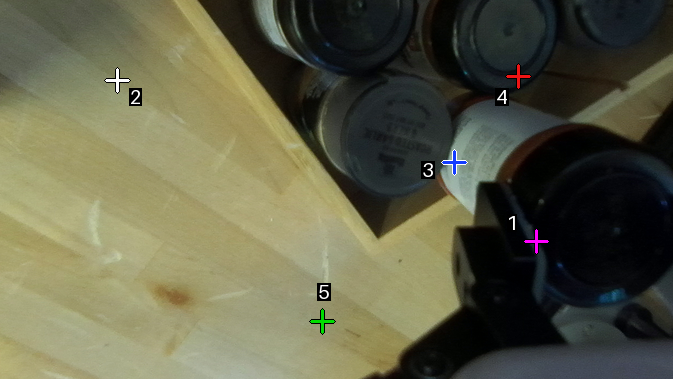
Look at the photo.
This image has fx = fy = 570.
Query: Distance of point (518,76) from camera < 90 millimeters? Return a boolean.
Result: false
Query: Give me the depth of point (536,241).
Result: around 142 millimeters
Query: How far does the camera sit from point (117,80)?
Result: around 280 millimeters
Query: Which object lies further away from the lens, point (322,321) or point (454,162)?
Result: point (322,321)
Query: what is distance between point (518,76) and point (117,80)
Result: around 186 millimeters
